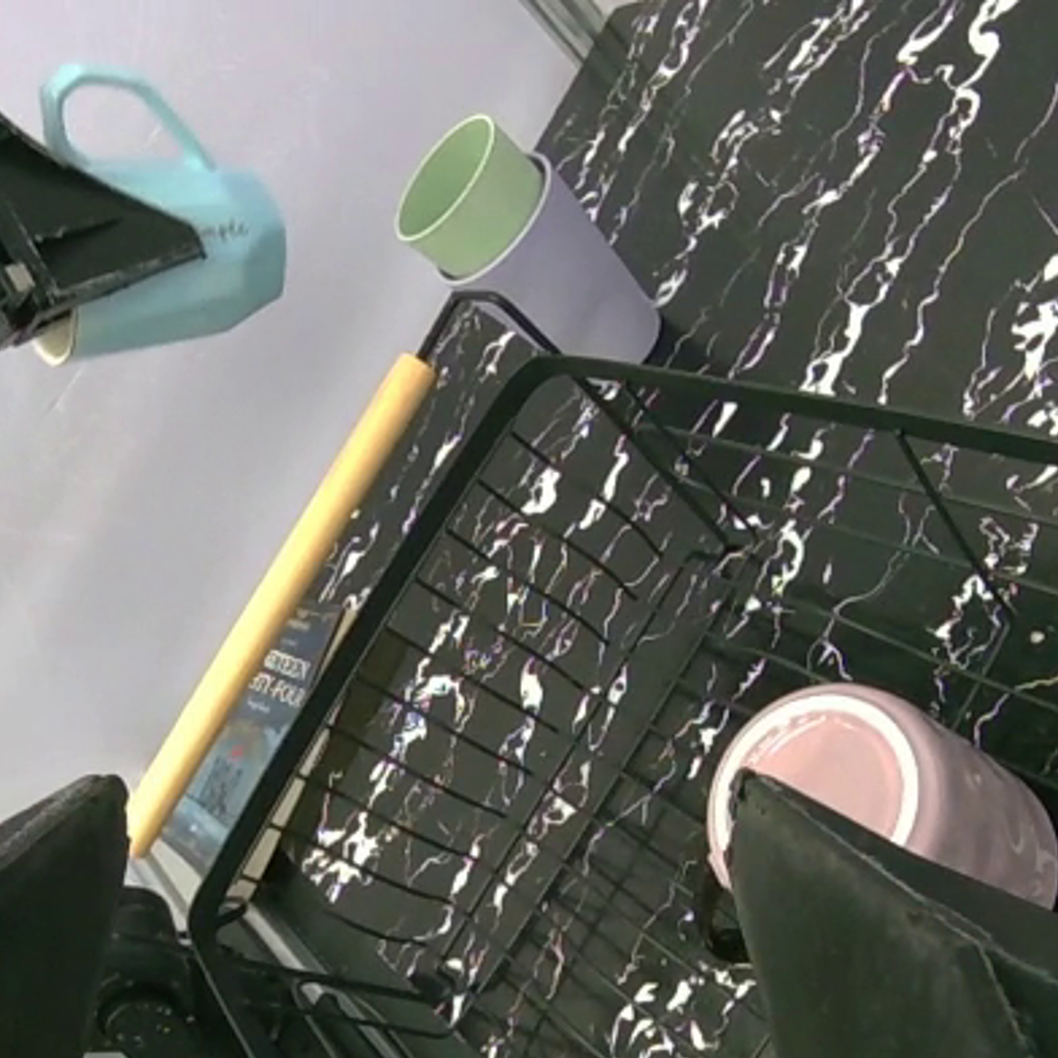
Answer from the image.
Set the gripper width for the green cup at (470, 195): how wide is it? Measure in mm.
74 mm.
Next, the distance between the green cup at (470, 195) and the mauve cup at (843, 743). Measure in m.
0.361 m.
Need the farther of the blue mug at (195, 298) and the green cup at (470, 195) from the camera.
The green cup.
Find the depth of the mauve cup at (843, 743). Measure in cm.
33.4 cm.
